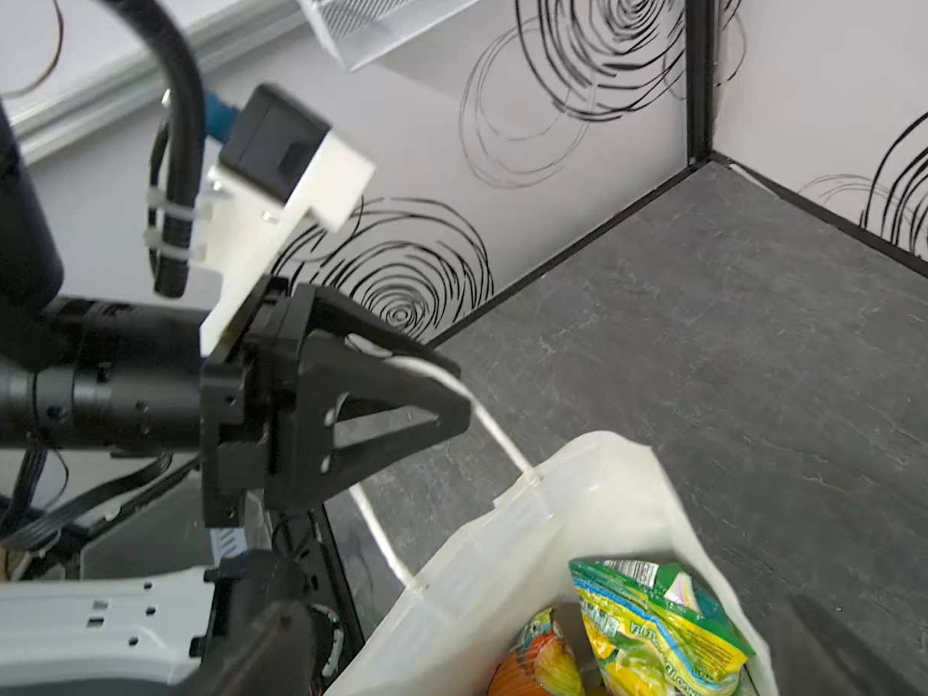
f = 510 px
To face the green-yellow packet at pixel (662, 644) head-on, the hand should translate 2.9in right and 8.3in down.
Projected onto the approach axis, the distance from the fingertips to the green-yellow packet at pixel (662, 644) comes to 5.5in.
